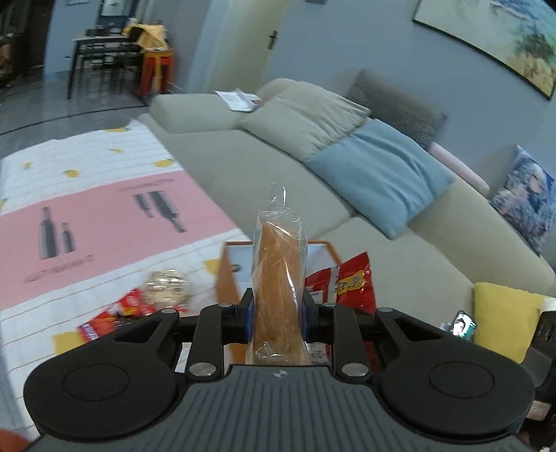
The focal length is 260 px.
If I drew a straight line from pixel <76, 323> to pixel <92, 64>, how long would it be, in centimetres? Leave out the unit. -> 461.7
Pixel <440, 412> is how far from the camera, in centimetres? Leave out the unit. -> 3.8
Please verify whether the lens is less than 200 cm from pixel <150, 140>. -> yes
